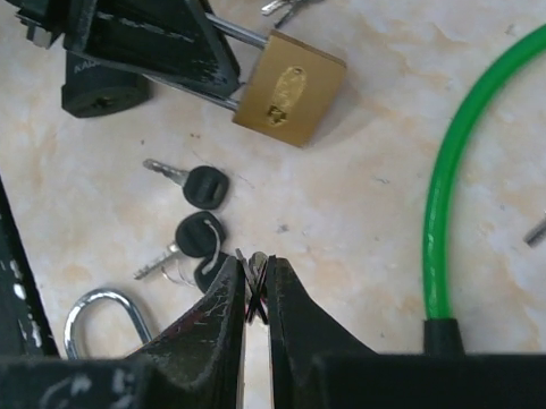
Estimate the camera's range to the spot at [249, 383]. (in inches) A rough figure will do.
Roughly 4in.
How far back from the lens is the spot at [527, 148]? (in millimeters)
Roughly 264mm.
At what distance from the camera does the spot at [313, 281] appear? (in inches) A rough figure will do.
Roughly 11in.
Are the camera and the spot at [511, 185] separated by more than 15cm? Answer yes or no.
Yes.
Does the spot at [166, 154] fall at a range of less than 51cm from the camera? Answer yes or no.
Yes.
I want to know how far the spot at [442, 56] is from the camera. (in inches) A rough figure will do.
Roughly 11in.
